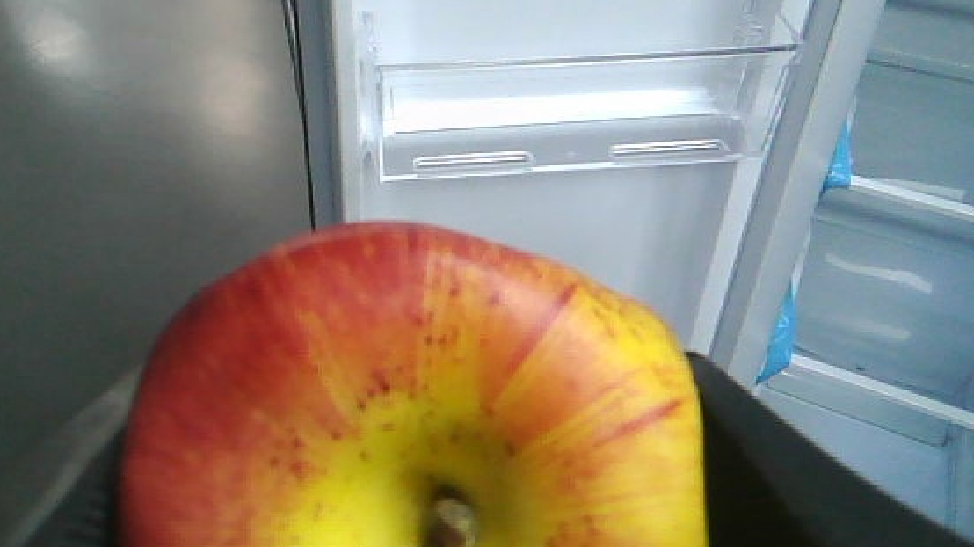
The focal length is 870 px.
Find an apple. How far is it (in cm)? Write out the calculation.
Position in the image: (408, 433)
Opposite edges: (127, 432), (700, 432)
Apparent size = 700 − 127 = 573 px
Actual size ≈ 6.0 cm
Distance from the camera = focal length × actual size / apparent size = 870 × 6.0 / 573 = 9.1 cm
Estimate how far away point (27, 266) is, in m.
2.151
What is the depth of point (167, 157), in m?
2.544
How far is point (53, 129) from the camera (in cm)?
266.4
